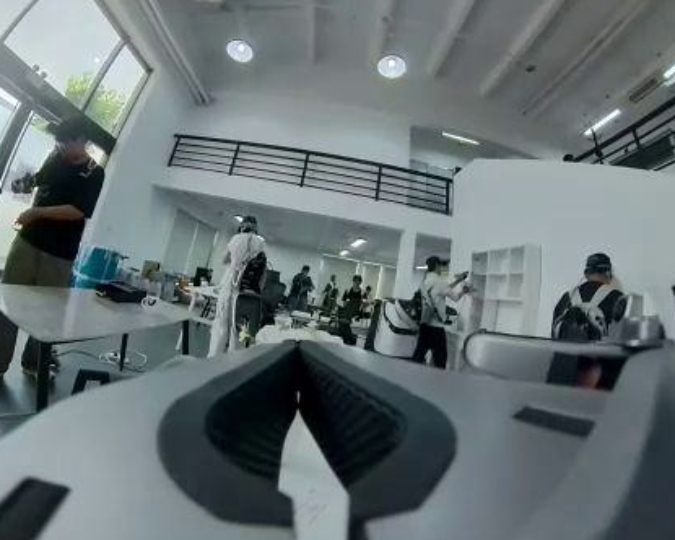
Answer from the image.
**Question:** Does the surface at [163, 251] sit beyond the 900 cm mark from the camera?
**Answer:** no

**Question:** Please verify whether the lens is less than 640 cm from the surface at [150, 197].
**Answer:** yes

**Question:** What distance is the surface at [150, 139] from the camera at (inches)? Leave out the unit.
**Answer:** 131.8

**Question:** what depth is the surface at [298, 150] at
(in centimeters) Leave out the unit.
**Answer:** 427.5

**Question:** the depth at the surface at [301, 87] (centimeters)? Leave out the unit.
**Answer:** 436.7

